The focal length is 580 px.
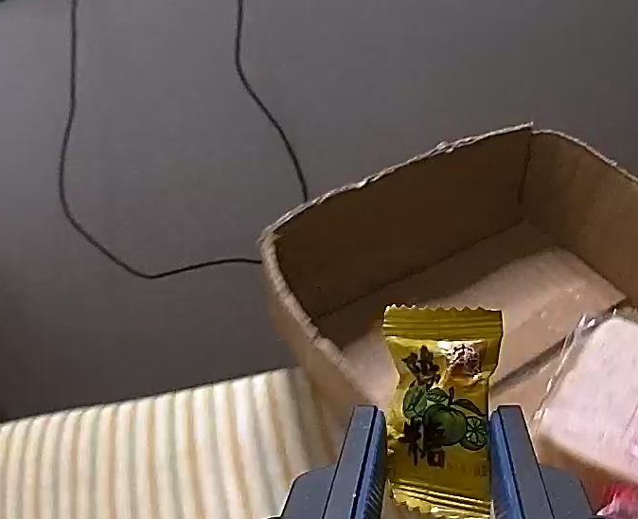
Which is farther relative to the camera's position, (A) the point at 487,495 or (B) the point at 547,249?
(B) the point at 547,249

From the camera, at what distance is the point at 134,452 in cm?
23.1

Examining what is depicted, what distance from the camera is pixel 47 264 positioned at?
541 millimetres

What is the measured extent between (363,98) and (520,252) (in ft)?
0.872

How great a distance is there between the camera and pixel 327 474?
0.098m

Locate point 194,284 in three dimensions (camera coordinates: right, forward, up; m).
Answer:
(-0.130, 0.597, -0.025)

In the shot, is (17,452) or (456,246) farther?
(456,246)

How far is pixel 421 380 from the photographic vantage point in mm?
121

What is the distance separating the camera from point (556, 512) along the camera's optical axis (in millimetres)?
79

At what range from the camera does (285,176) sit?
54.6 cm

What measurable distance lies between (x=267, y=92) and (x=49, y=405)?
478mm

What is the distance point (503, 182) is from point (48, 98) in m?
0.373

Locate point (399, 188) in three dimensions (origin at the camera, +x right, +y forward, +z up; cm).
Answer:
(3.7, 26.5, 3.3)

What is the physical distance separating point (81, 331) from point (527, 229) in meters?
0.489

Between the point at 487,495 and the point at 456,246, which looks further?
the point at 456,246

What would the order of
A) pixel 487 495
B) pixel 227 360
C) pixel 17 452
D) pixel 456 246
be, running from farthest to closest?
pixel 227 360 → pixel 456 246 → pixel 17 452 → pixel 487 495

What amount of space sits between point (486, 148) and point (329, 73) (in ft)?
0.816

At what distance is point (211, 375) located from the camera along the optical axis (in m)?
0.689

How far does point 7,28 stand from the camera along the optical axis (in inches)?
15.79

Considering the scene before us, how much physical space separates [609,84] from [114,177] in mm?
503

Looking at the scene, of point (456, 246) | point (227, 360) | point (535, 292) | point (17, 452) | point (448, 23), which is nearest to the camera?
point (17, 452)

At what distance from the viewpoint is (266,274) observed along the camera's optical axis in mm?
222

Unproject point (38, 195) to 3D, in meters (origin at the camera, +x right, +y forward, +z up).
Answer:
(-0.263, 0.494, 0.059)
